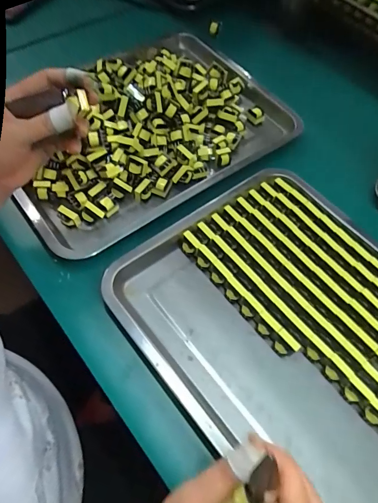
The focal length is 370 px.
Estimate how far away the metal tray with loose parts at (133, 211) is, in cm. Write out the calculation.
Opposite edges: (20, 206), (248, 73)
True size ≈ 35.3 cm
Size in pixels = √((248 − 20)² + (206 − 73)²) = 264 px
Distance = focal length × true size / size in pixels = 370 × 35.3 / 264 = 49.5 cm
